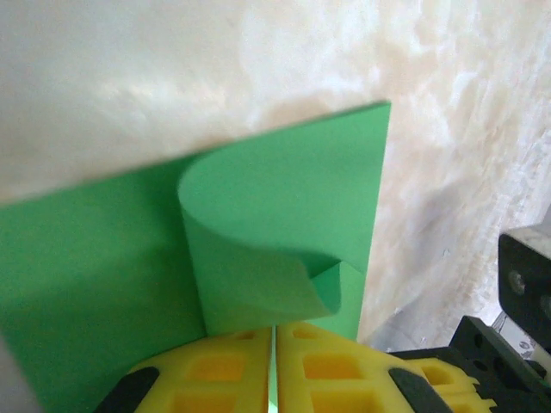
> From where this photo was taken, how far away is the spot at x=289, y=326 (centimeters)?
8.3 centimeters
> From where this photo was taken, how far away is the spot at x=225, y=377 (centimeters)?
7.2 centimeters
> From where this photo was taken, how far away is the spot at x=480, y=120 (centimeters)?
15.8 centimeters
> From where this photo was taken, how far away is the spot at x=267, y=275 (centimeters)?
8.1 centimeters
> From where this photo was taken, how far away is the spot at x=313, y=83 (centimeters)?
7.4 centimeters
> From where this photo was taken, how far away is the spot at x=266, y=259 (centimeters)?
8.0 centimeters
